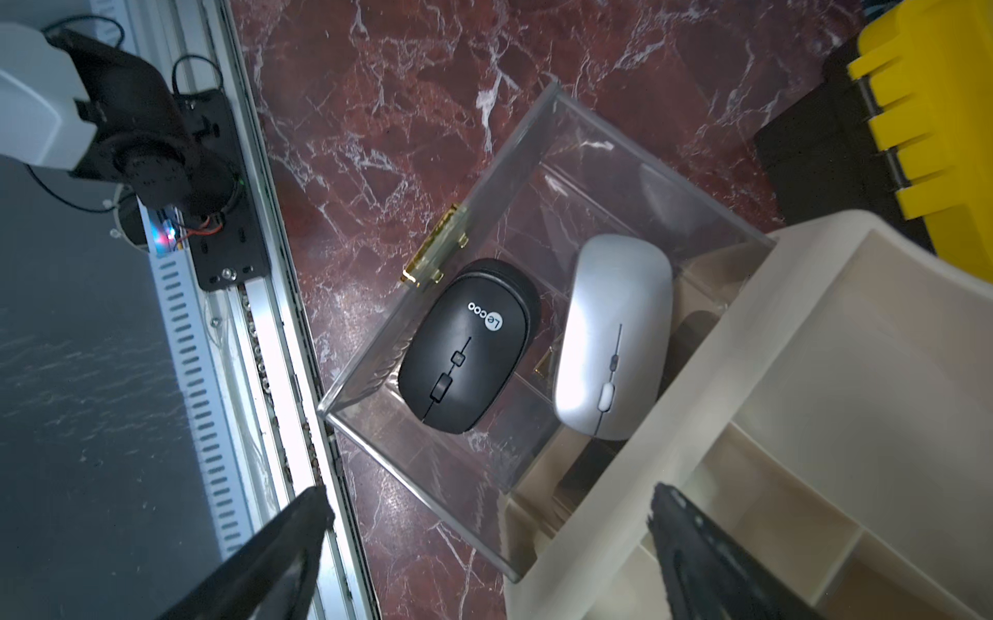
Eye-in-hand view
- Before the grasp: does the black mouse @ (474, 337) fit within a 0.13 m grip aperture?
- yes
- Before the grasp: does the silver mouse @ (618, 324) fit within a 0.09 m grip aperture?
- yes
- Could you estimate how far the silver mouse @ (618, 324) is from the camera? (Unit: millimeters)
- Estimated at 191 mm.
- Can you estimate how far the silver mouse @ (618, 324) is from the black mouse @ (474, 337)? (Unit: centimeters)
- Roughly 7.9 cm in a straight line.
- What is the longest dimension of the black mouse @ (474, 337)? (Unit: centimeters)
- It's 9.7 cm long.
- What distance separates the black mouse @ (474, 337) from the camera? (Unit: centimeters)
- Looks like 18.9 cm.
